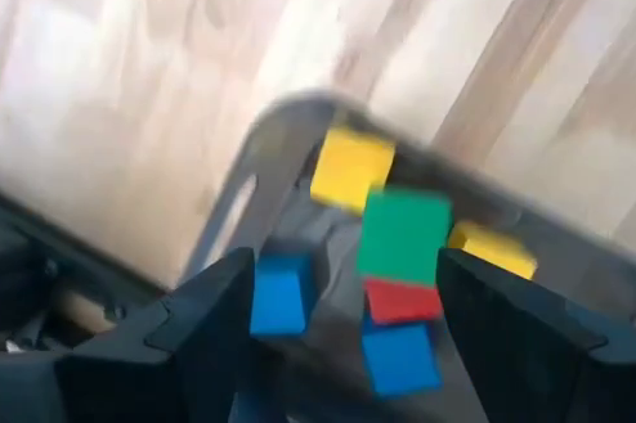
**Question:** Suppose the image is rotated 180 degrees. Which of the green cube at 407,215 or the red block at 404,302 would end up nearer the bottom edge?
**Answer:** the green cube

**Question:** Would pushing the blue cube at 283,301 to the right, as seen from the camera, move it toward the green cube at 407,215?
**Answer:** yes

